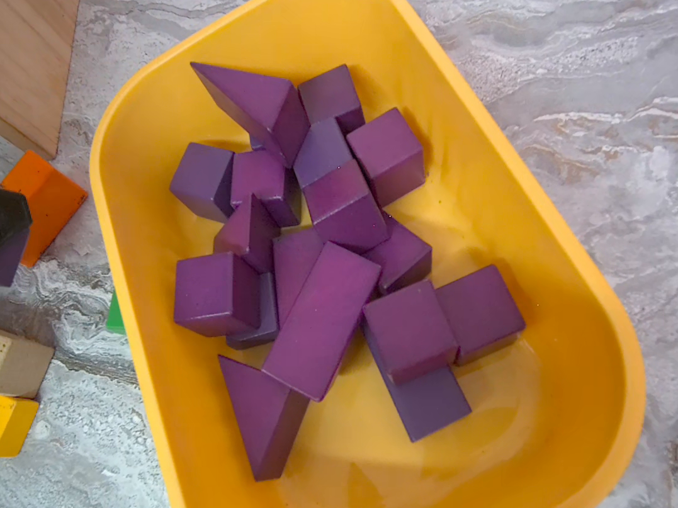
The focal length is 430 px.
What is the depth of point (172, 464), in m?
0.153
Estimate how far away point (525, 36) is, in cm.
24.7
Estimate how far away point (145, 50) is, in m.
0.313
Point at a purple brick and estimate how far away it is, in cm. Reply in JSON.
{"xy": [306, 354], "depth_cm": 18.5}
